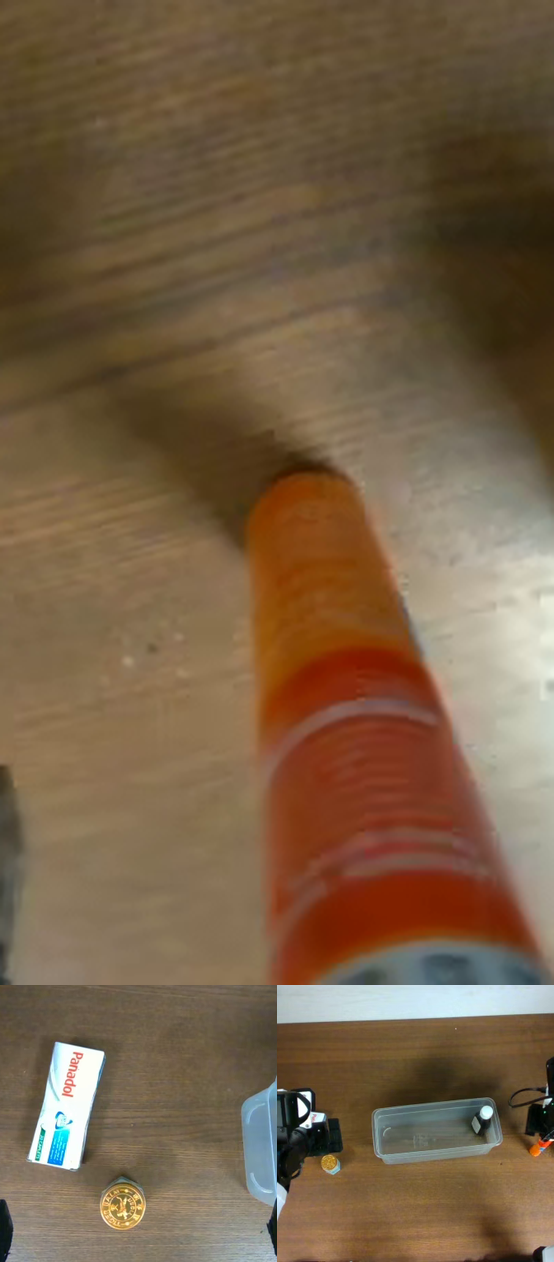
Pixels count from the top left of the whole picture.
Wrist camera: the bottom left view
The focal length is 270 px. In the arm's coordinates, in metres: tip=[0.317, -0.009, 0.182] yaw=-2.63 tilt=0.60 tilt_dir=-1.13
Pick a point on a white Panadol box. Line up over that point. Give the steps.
White Panadol box: at (69, 1105)
Going straight down, the gripper lands at: (132, 1176)
Error right in the picture: about -0.064 m
Error up in the picture: about 0.068 m
Picture right, in the arm's axes = (cos(yaw), sin(yaw)) = (cos(-2.63), sin(-2.63)) = (-0.872, -0.490)
Picture up, in the arm's axes = (-sin(yaw), cos(yaw)) = (0.490, -0.872)
Move = error right * picture right + error up * picture up = -0.064 * (-0.872, -0.490) + 0.068 * (0.490, -0.872) = (0.089, -0.028) m
Goal = tip + move = (0.317, -0.009) + (0.089, -0.028) = (0.406, -0.037) m
Distance to move = sqrt(0.089^2 + (-0.028)^2) = 0.093 m
Lined up to begin with (within 0.02 m)? 0.093 >= 0.02, so no
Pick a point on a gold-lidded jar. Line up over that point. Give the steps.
Gold-lidded jar: at (123, 1205)
Going straight down, the gripper lands at: (132, 1176)
Error right in the picture: about -0.009 m
Error up in the picture: about -0.022 m
Picture right, in the arm's axes = (cos(yaw), sin(yaw)) = (cos(-2.63), sin(-2.63)) = (-0.872, -0.490)
Picture up, in the arm's axes = (-sin(yaw), cos(yaw)) = (0.490, -0.872)
Move = error right * picture right + error up * picture up = -0.009 * (-0.872, -0.490) + (-0.022) * (0.490, -0.872) = (-0.003, 0.024) m
Goal = tip + move = (0.317, -0.009) + (-0.003, 0.024) = (0.314, 0.015) m
Distance to move = sqrt((-0.003)^2 + 0.024^2) = 0.024 m
Lined up to begin with (within 0.02 m)? 0.024 >= 0.02, so no
